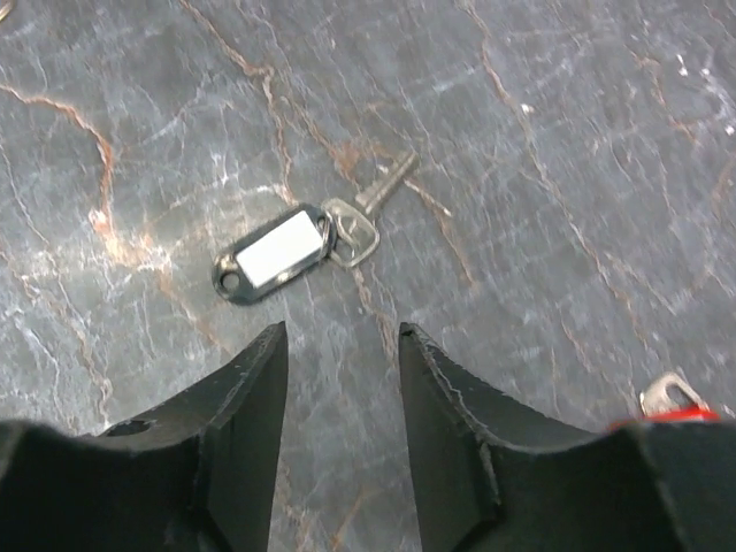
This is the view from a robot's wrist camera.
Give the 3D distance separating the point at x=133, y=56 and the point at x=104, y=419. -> Best guess: 133 mm.
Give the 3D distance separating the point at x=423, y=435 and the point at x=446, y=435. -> Best guess: 25 mm.
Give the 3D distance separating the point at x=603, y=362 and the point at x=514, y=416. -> Best guess: 128 mm.
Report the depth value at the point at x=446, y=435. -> The camera is 75 mm from the point at x=446, y=435.
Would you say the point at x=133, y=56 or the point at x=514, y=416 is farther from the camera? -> The point at x=133, y=56 lies farther out.
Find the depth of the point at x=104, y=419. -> 162 mm, roughly.
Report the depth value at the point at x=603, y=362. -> I'd say 190 mm.
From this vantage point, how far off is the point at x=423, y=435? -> Roughly 99 mm.
